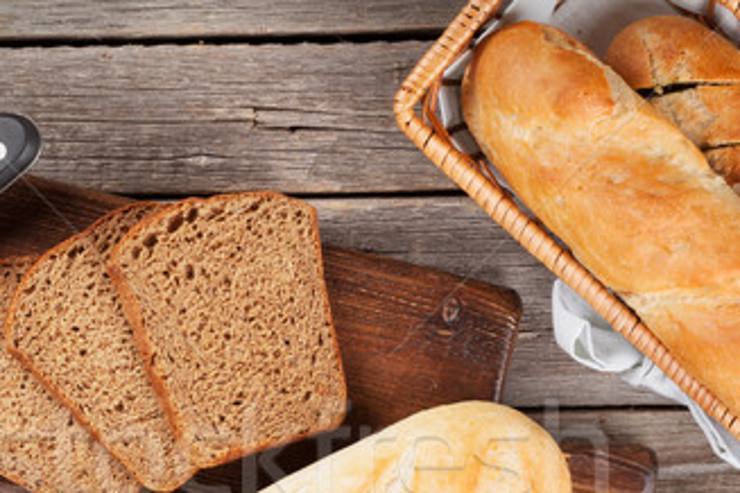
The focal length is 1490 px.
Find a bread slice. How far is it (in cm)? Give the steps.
Pixel: (96, 351)
Edges: (55, 247), (150, 489)
Size in the image = √((150 - 55)² + (489 - 247)²) = 260 px
True size ≈ 10.7 cm
Depth = focal length · true size / size in the image = 1490 · 10.7 / 260 = 61.3 cm
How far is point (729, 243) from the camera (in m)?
0.54
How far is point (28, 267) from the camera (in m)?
0.62
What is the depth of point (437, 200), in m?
0.65
